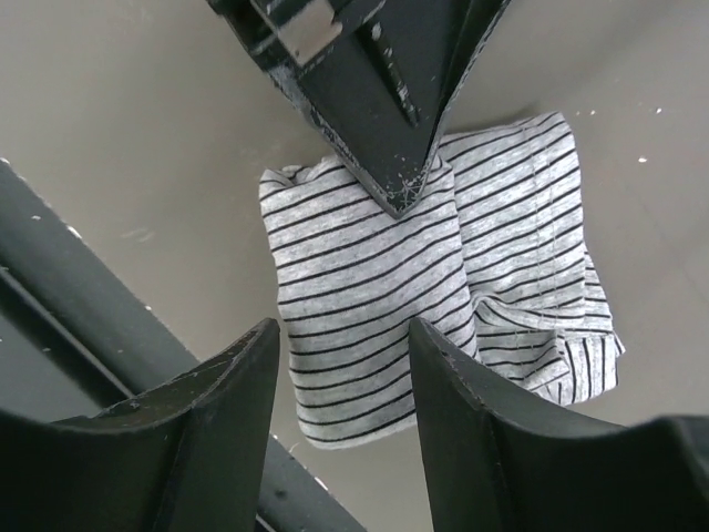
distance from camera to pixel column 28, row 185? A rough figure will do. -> 16 cm.
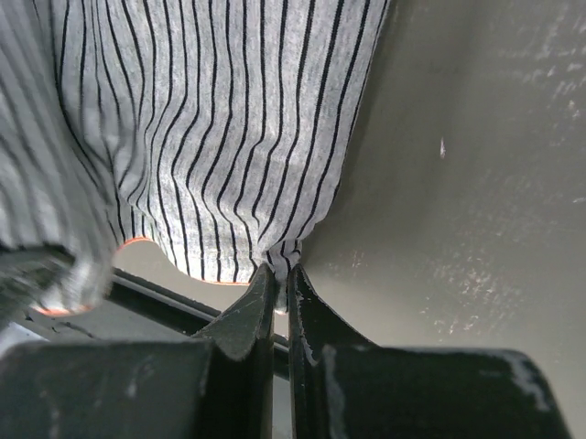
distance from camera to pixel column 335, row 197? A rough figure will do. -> 13 cm.
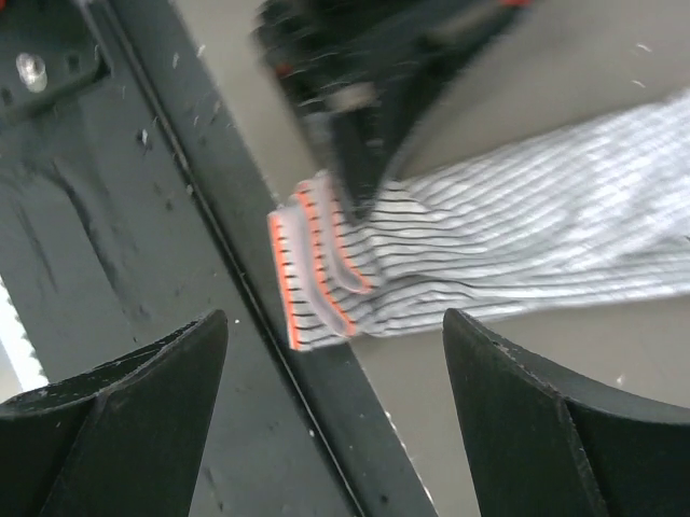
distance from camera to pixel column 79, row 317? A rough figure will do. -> 22 cm.
